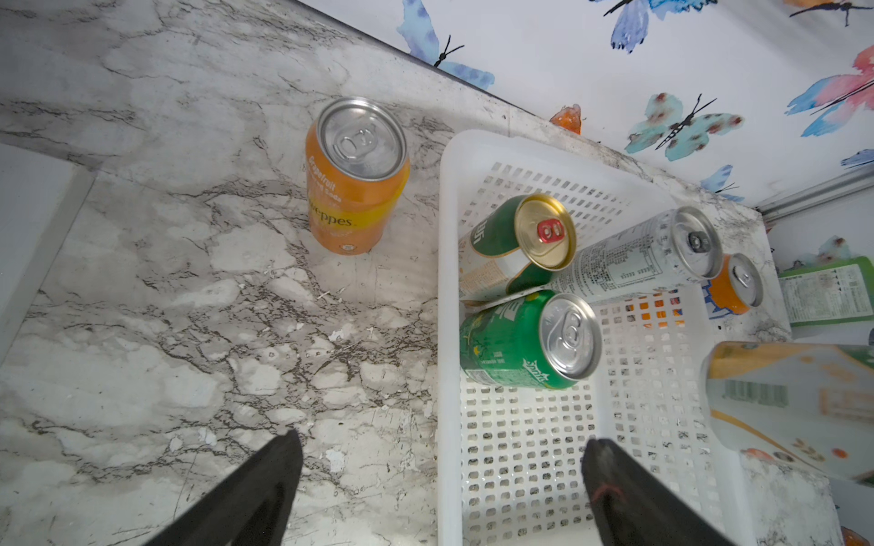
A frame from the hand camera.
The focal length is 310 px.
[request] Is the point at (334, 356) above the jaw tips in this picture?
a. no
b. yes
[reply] b. yes
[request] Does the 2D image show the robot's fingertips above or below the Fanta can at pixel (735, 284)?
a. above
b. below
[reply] b. below
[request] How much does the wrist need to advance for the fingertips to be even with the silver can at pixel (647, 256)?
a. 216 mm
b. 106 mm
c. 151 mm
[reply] c. 151 mm
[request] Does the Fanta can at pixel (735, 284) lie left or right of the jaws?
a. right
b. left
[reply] a. right
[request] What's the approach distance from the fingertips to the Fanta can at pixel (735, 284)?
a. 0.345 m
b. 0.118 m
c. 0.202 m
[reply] c. 0.202 m
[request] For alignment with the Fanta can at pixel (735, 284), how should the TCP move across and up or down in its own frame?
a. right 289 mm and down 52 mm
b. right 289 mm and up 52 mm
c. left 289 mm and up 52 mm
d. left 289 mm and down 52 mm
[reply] a. right 289 mm and down 52 mm
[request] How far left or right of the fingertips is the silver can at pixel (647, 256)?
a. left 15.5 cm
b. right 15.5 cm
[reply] b. right 15.5 cm
